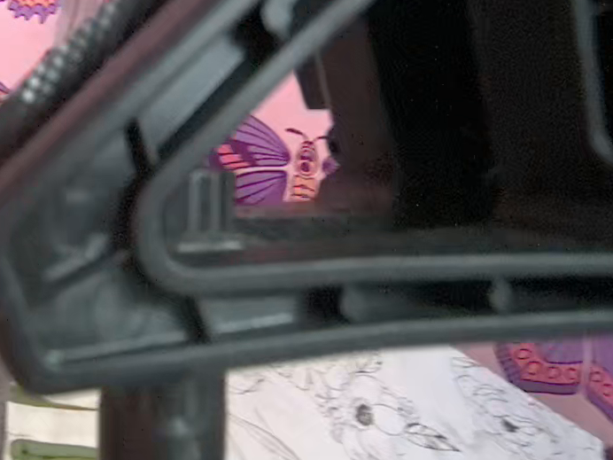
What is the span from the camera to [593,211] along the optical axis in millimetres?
73

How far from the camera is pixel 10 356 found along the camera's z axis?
43 mm

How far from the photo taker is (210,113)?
0.05 metres

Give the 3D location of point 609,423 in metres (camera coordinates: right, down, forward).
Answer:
(0.279, 0.173, 0.694)

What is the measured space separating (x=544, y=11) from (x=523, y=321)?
0.03 m

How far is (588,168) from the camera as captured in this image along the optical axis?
0.236ft

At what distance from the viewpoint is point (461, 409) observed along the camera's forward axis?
58.9cm

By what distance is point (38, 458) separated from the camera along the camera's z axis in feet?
1.09

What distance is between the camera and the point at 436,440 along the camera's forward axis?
0.54 m

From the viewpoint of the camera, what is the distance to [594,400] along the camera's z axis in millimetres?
690

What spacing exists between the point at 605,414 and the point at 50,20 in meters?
0.72

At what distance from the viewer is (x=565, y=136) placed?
0.236ft

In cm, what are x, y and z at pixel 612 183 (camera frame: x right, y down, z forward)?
(2.9, -0.5, 7.1)

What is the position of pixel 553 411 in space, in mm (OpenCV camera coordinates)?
(217, 157, 654)
